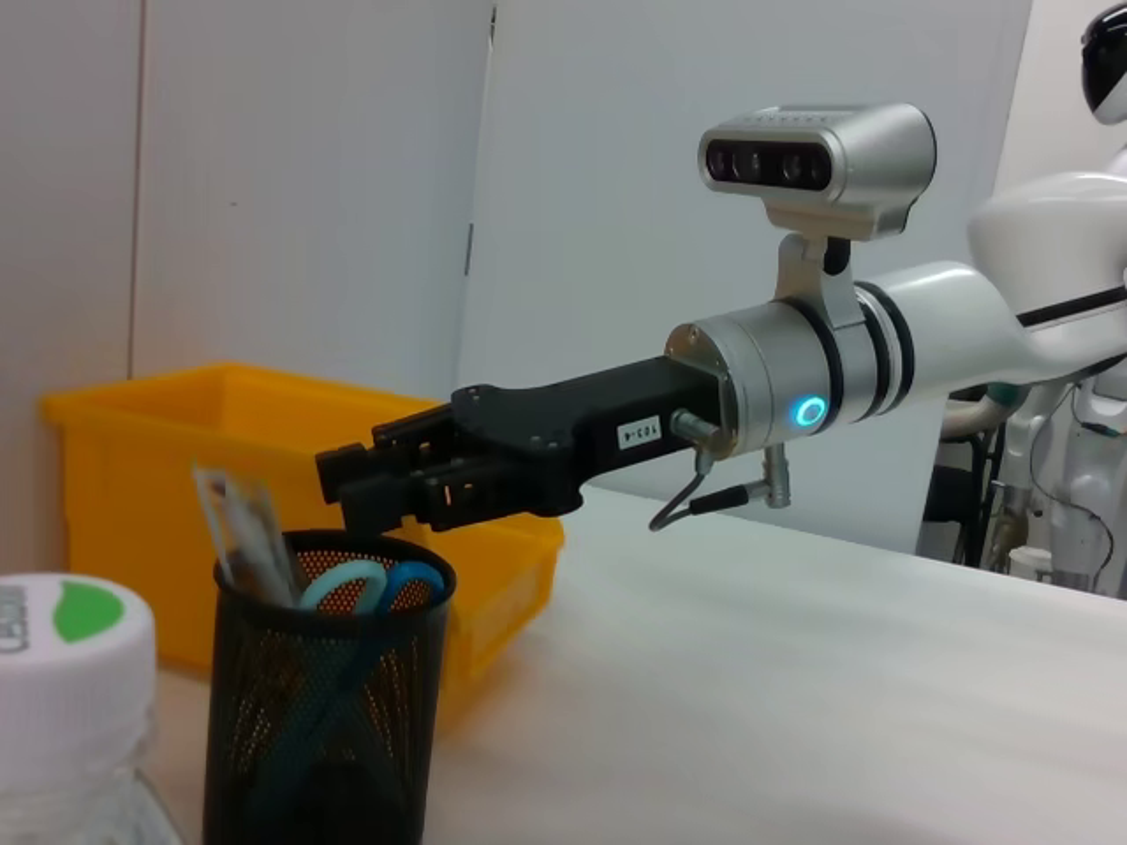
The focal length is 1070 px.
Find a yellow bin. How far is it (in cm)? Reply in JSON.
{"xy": [256, 423], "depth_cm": 60.3}
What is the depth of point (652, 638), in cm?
60.8
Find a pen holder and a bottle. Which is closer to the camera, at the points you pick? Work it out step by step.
Pen holder: pixel (323, 696), depth ≈ 34.7 cm
Bottle: pixel (76, 632), depth ≈ 14.3 cm
Compare the depths: 14.3 < 34.7
Closer: bottle
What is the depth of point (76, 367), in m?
0.52
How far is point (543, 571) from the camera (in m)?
0.55
